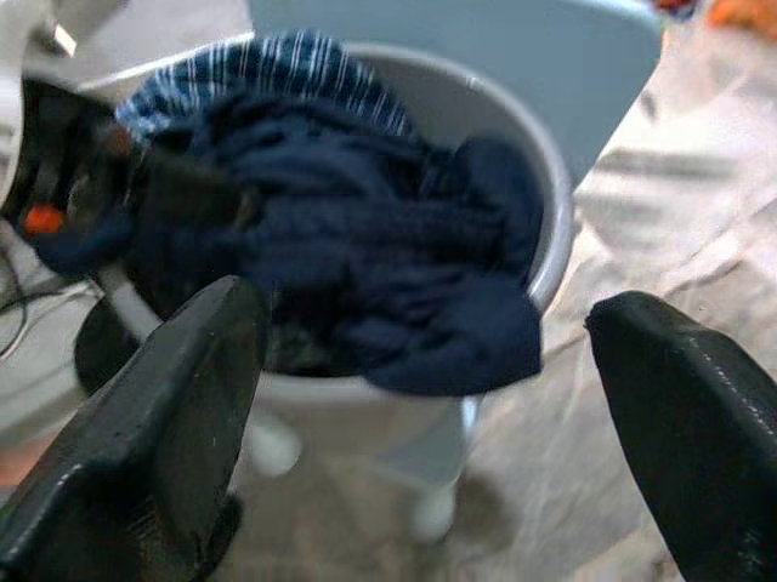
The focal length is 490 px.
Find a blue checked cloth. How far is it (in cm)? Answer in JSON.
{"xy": [304, 63], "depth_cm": 43.1}
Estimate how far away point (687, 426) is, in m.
0.071
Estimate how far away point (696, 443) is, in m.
0.069
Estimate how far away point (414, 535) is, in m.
0.758
